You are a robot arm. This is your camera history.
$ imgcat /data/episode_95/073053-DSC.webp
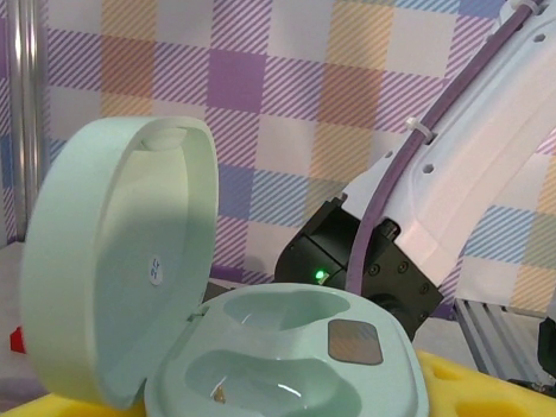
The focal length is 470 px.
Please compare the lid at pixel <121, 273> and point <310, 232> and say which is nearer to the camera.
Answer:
lid at pixel <121, 273>
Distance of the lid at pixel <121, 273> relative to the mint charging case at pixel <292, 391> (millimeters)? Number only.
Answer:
31
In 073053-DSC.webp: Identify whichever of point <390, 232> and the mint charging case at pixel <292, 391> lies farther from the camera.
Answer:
point <390, 232>
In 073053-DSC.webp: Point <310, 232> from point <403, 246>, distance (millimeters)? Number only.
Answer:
61
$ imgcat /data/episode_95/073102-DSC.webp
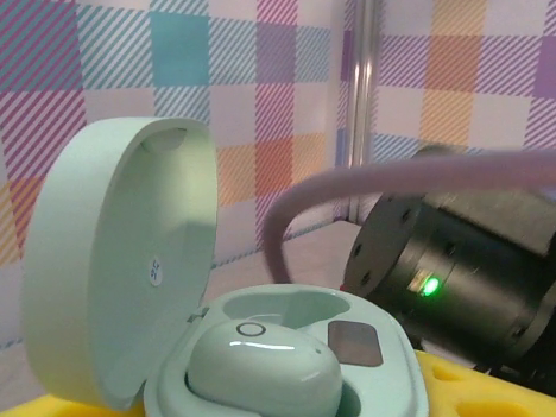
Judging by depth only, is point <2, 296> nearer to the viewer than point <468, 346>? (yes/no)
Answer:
No.
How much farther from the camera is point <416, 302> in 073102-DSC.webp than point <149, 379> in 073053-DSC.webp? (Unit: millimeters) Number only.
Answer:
86
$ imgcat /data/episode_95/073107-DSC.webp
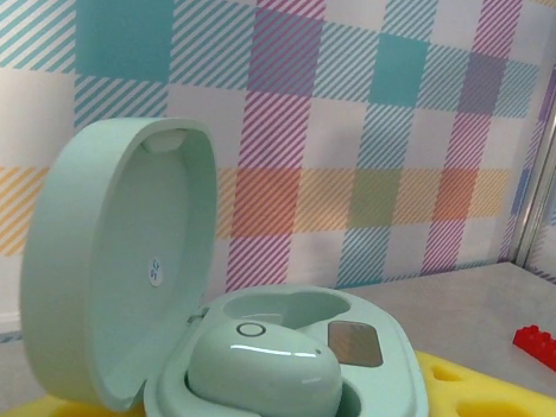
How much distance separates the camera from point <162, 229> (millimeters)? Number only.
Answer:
90
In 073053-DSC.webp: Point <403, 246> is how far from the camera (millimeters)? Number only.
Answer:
230
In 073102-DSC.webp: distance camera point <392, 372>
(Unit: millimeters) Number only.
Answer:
68
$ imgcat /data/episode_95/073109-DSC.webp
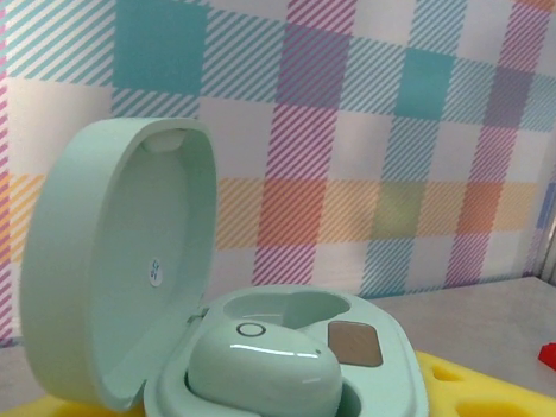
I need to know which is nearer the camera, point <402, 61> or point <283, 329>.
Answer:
point <283, 329>
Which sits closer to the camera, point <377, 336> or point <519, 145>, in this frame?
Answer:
point <377, 336>
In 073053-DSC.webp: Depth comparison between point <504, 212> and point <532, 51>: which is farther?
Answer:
point <504, 212>
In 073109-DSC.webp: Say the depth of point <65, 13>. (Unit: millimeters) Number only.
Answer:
411
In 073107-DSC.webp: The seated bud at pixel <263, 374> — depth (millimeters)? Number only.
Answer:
59
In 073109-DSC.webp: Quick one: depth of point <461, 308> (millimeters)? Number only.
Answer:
670
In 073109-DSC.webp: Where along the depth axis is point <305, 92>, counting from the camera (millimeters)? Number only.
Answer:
542
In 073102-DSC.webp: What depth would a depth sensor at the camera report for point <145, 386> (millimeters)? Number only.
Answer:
66
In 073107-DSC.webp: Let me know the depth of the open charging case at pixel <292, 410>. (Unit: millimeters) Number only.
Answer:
58
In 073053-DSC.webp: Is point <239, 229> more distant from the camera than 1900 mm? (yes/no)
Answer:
No.
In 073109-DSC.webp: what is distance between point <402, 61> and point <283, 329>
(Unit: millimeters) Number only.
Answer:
583
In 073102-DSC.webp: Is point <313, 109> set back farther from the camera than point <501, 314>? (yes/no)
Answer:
Yes.
